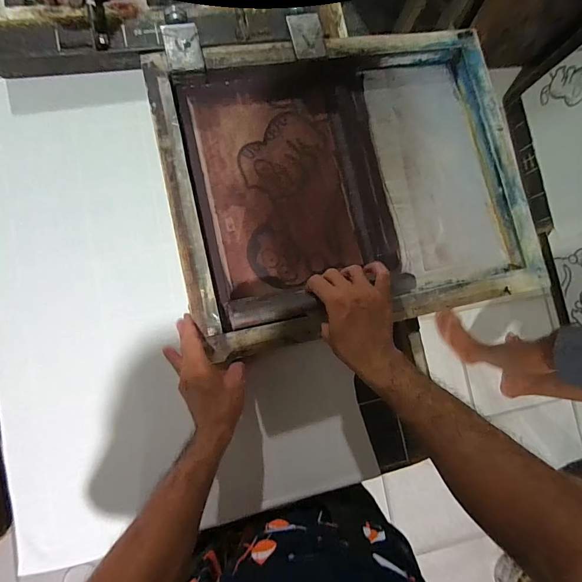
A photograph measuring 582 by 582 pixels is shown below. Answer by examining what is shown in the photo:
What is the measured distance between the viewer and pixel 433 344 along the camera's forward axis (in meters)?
1.400

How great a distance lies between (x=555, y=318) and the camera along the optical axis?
1.427 m

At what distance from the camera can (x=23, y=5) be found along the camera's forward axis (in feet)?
1.902

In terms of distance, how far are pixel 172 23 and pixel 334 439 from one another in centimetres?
67.2

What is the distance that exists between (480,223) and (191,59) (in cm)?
53.7

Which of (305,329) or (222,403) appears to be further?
(305,329)

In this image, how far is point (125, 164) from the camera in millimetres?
554

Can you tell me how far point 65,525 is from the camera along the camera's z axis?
49.0cm

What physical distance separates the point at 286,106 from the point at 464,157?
325 millimetres

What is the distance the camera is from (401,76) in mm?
640

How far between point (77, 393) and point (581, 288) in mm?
1596

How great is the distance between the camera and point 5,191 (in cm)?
51.4

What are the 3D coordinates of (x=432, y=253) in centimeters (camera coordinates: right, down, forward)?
(23.6, -6.2, 60.6)

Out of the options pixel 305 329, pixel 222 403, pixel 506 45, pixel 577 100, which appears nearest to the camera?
pixel 222 403

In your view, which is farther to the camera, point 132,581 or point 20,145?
point 20,145

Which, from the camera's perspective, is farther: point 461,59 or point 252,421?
point 461,59

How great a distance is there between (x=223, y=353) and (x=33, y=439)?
29.2 centimetres

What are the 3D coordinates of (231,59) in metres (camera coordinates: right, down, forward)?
(-0.092, -0.360, 0.565)

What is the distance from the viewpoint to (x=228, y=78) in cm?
59.0

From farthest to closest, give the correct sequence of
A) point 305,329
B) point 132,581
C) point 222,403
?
point 305,329 > point 222,403 > point 132,581

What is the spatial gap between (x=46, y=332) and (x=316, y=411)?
1.354ft

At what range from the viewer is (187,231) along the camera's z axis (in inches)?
20.41

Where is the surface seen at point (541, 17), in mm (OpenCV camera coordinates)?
(917, -1001, 1334)
